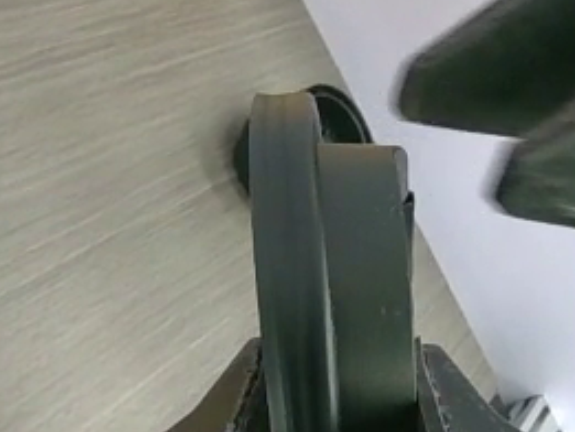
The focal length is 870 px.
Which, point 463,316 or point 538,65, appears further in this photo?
point 463,316

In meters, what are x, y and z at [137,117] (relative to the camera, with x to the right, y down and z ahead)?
(-0.098, -0.064, 0.587)

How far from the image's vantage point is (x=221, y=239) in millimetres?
602

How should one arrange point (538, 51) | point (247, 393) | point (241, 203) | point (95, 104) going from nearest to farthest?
1. point (247, 393)
2. point (538, 51)
3. point (95, 104)
4. point (241, 203)

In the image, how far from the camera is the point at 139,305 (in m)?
0.533

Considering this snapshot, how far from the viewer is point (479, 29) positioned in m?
0.186

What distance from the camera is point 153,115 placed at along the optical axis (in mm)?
598

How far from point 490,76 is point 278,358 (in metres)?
0.107

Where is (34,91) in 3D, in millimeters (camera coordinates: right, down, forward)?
(-150, -74, 534)

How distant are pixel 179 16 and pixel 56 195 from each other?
0.197m

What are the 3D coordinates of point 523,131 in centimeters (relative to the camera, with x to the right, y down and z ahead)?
(5.5, -2.0, 20.0)

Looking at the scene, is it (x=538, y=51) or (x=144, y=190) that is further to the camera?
(x=144, y=190)

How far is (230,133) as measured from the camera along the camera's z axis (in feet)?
2.123

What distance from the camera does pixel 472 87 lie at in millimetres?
190

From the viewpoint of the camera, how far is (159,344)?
53.4 cm

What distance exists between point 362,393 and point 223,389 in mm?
19

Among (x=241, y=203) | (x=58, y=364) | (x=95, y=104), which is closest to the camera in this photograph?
(x=58, y=364)

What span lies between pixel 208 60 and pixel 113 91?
103 mm

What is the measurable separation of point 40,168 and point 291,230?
0.433m

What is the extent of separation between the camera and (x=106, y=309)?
1.691 feet

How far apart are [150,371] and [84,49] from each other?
212 mm

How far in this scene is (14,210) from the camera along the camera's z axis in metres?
0.495

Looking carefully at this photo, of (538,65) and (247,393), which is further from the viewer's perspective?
(538,65)
